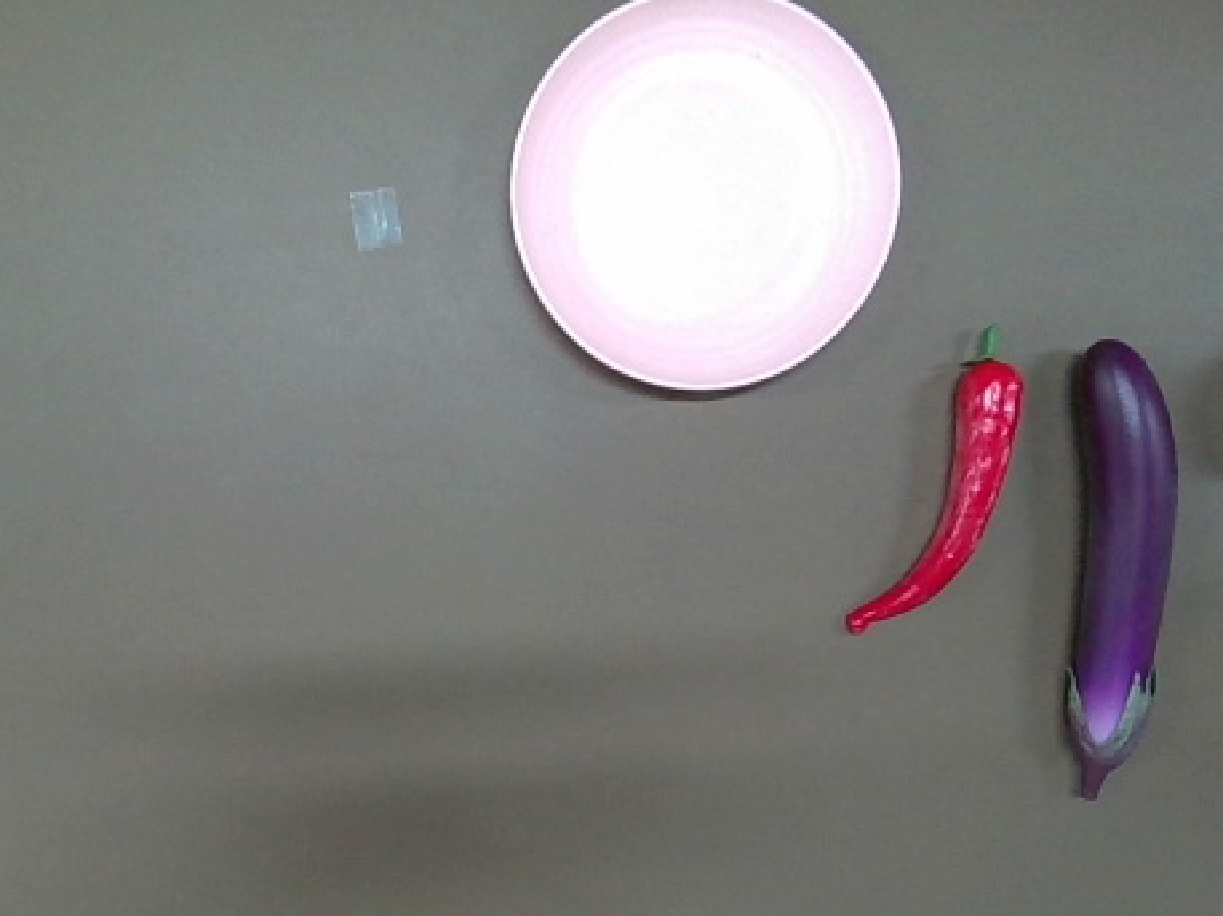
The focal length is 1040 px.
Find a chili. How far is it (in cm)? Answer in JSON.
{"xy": [951, 506], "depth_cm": 55.3}
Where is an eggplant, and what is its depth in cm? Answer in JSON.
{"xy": [1120, 556], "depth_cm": 54.1}
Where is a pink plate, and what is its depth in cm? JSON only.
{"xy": [703, 185], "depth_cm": 53.6}
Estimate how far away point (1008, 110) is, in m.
0.537
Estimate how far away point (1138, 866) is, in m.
0.596
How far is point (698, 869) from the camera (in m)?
0.597
